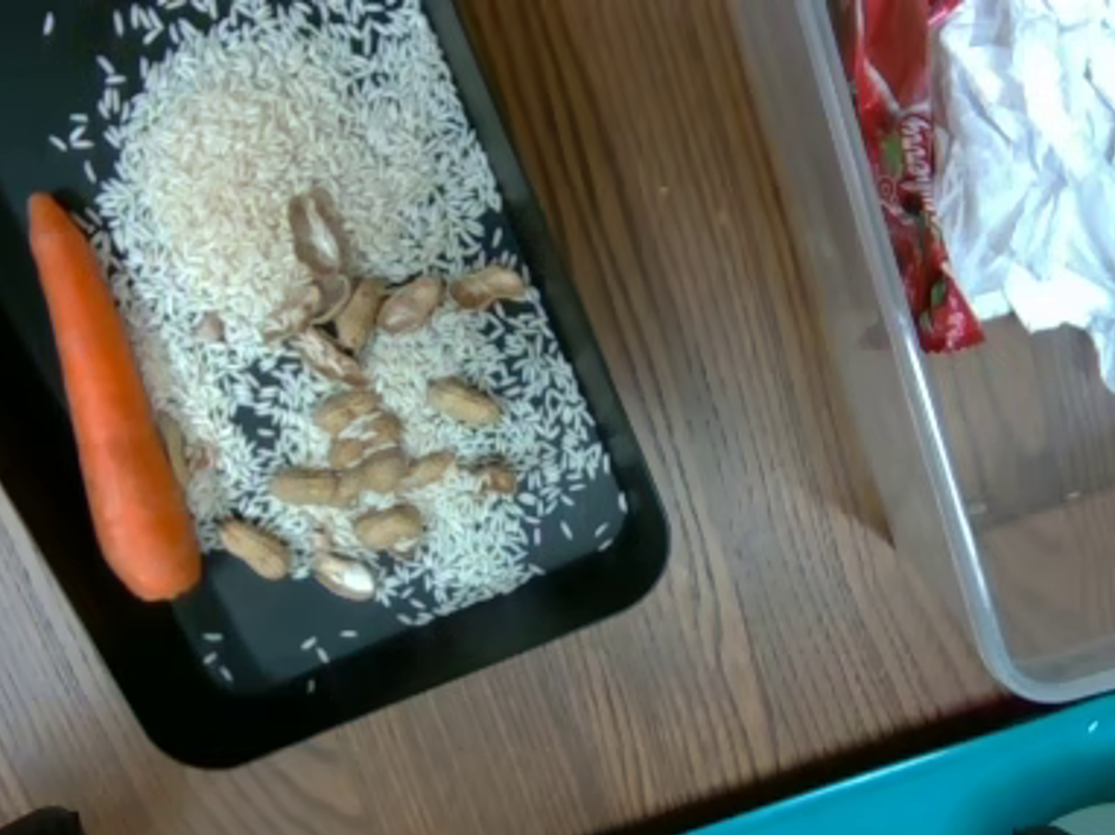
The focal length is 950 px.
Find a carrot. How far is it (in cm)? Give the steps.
Location: (141, 524)
Edges: (29, 205), (168, 596)
Size in the image = sqrt((168 - 29)**2 + (596 - 205)**2) = 415 px
Physical size ~ 13.2 cm
Distance = focal length * physical size / size in the image = 950 * 13.2 / 415 = 30.2 cm
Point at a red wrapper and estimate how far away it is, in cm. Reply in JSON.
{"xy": [880, 45], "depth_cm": 27.2}
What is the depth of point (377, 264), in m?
0.311
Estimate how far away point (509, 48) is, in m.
0.301
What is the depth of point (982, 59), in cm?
26.8
